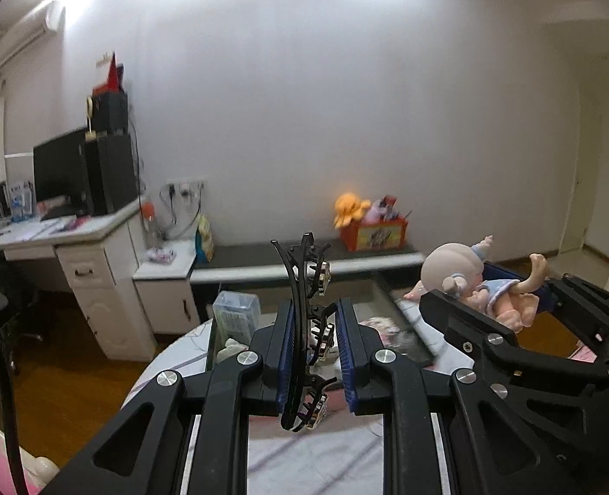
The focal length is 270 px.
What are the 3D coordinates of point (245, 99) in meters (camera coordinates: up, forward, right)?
(0.729, 1.153, -0.297)

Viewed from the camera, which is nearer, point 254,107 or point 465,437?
point 465,437

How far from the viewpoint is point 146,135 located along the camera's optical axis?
1.130 metres

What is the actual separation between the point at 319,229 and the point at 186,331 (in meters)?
0.904

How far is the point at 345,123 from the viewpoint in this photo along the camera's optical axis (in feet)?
4.171

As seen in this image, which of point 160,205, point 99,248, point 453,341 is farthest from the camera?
point 160,205

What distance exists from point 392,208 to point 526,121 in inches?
58.30

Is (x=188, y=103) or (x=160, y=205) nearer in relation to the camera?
(x=188, y=103)

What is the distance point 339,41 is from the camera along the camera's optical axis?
1.083 meters

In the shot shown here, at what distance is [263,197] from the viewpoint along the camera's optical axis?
1369 mm

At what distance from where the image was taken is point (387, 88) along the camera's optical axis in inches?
48.03

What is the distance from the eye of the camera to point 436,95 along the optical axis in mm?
1259

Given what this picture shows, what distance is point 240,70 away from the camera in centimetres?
108.6

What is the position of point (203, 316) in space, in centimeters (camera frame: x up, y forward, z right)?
(-33.7, 119.6, -49.0)

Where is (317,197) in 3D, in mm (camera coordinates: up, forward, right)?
(267, 1414, 69)

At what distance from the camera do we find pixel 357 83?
1192mm

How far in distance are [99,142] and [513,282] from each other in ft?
4.293

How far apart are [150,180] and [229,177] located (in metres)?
0.448

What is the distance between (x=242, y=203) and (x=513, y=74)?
7.211 ft

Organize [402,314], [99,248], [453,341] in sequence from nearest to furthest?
[453,341] → [402,314] → [99,248]

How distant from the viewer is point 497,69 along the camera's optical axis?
1.200 metres

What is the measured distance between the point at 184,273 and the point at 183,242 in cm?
32.8

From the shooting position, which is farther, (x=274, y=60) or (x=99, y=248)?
(x=274, y=60)
